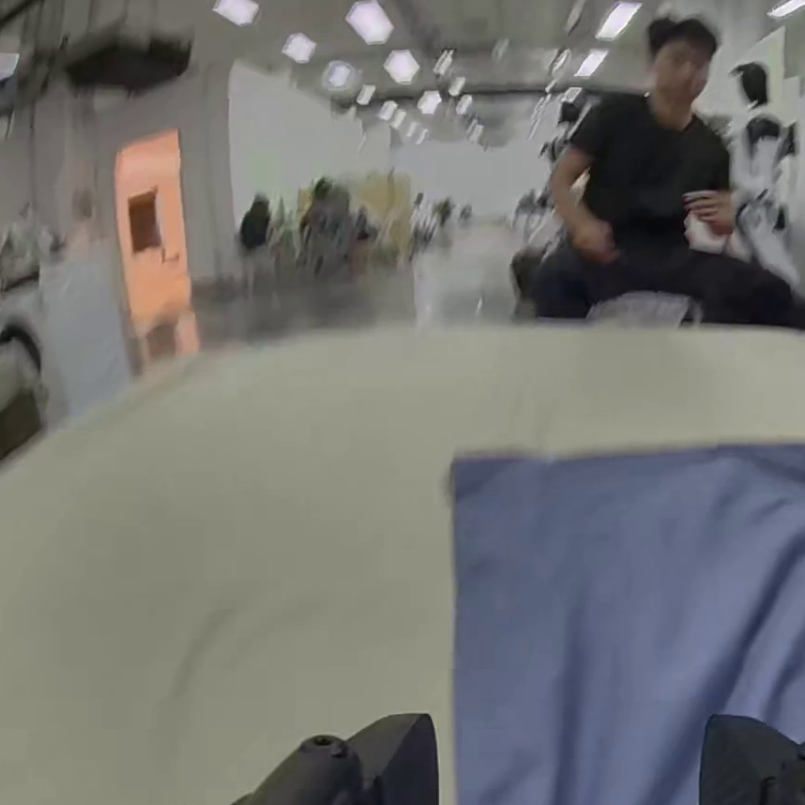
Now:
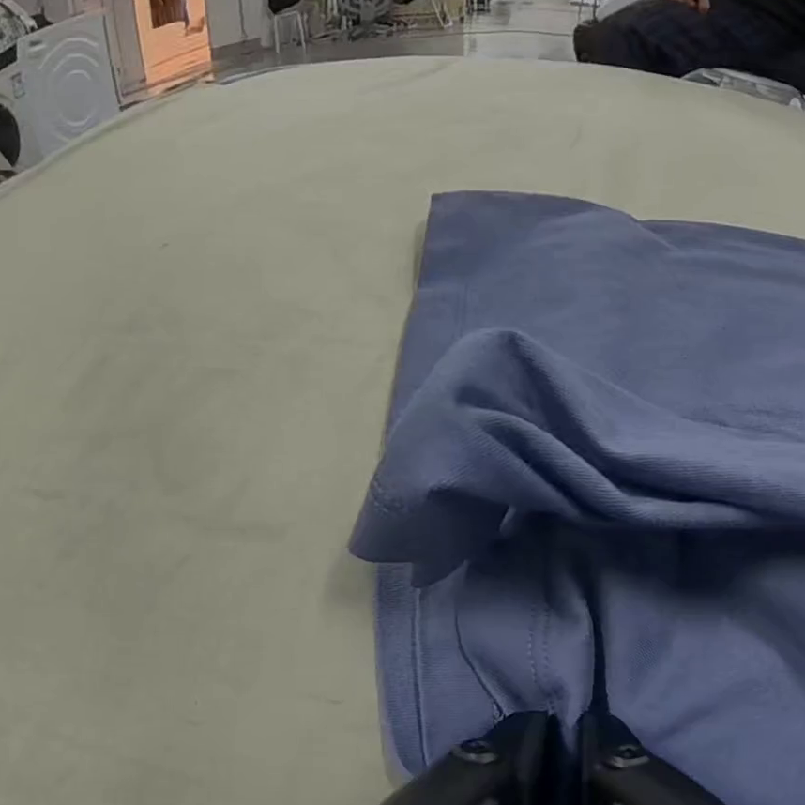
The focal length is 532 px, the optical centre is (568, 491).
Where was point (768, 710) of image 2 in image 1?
[607, 610]
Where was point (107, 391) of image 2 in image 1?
[317, 544]
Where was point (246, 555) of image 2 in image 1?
[416, 588]
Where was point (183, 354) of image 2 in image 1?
[354, 529]
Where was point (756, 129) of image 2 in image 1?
[639, 361]
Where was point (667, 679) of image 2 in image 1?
[569, 605]
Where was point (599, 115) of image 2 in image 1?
[533, 378]
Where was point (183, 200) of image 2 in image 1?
[297, 451]
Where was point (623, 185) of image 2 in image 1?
[548, 431]
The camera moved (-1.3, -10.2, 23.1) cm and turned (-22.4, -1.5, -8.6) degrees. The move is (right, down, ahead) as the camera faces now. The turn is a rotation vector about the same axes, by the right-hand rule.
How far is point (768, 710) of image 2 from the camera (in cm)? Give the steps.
Match in image 1: (607, 610)
Lens distortion: too large to triangulate
Depth ≈ 10.7 cm
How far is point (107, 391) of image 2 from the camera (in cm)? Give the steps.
Match in image 1: (317, 544)
Lens distortion: too large to triangulate
Depth ≈ 14.4 cm
